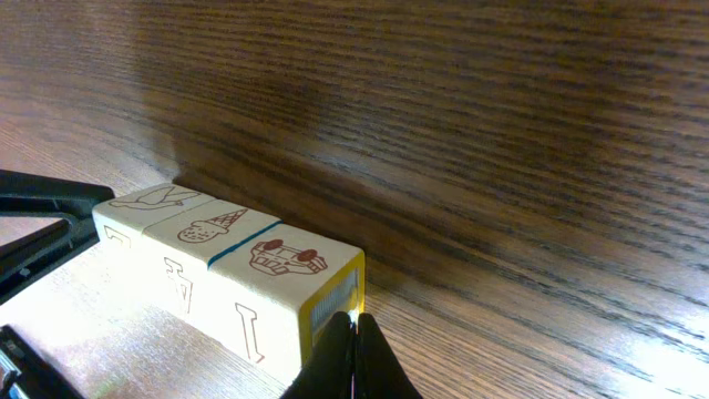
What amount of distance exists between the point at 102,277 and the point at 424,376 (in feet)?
0.698

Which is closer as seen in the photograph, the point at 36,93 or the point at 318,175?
the point at 318,175

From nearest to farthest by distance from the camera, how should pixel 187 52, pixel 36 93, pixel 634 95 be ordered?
pixel 634 95
pixel 187 52
pixel 36 93

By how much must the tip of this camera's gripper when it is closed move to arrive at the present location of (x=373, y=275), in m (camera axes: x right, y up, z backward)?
(0.007, 0.013, -0.009)

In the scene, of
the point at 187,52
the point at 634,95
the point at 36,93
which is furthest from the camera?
the point at 36,93

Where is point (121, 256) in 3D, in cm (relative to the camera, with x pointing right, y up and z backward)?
(-7.7, -2.0, -12.0)

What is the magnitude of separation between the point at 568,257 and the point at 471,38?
4.9 cm

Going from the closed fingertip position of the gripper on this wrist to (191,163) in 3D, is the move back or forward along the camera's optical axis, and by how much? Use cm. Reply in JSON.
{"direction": "forward", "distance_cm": 3.9}

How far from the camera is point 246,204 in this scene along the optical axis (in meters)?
0.124

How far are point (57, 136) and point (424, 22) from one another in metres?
0.209

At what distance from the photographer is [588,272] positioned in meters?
0.073

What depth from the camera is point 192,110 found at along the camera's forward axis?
0.406ft

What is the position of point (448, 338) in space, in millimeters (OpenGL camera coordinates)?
(26, -38, -97)

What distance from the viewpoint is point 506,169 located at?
7.5 centimetres

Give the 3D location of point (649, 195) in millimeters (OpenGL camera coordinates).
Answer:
(53, 0, -64)

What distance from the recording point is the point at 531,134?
0.071 meters

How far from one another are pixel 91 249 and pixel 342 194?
0.199 m

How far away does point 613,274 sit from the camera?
7.1 cm

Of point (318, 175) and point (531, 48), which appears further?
point (318, 175)

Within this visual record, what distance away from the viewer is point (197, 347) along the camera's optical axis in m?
0.183

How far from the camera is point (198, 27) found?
10.9cm

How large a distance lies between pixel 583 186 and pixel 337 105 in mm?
58

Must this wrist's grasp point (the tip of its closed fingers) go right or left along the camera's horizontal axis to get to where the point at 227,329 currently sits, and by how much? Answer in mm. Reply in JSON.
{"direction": "left", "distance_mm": 33}

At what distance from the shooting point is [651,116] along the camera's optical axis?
0.060 meters

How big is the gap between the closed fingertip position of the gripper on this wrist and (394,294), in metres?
0.016

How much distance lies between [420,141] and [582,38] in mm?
35
